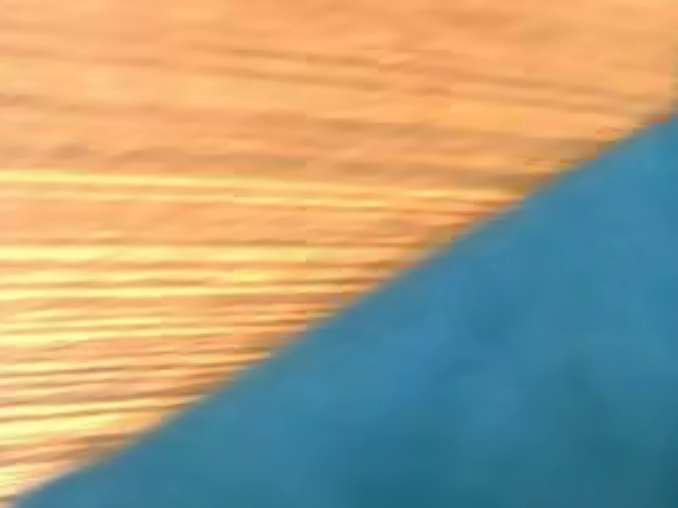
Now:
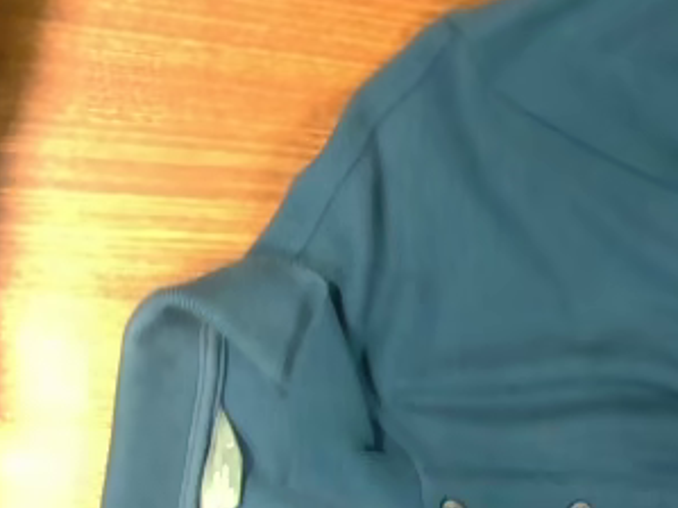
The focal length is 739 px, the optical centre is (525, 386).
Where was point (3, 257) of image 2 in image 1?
out of view
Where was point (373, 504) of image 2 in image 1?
out of view
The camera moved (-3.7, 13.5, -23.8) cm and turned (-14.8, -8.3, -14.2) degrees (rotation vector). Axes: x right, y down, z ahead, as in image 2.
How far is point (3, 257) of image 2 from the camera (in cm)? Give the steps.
In image 1: out of view, so can't triangulate
Estimated depth ≈ 28.3 cm
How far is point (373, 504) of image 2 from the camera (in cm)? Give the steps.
In image 1: out of view, so can't triangulate
Estimated depth ≈ 31.5 cm
